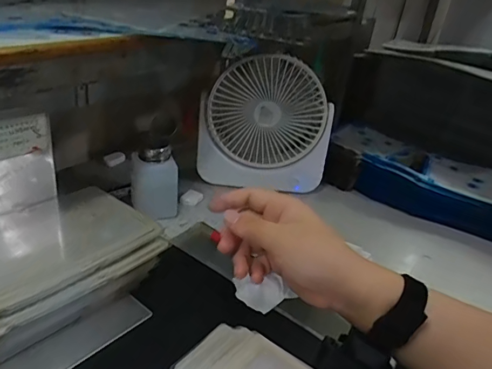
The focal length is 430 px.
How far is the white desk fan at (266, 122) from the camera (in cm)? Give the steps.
Endpoints: (265, 54), (265, 188)
Actual size ≈ 19.4 cm
Apparent size = 188 - 54 = 134 px
Depth = focal length * actual size / apparent size = 430 * 19.4 / 134 = 62.3 cm
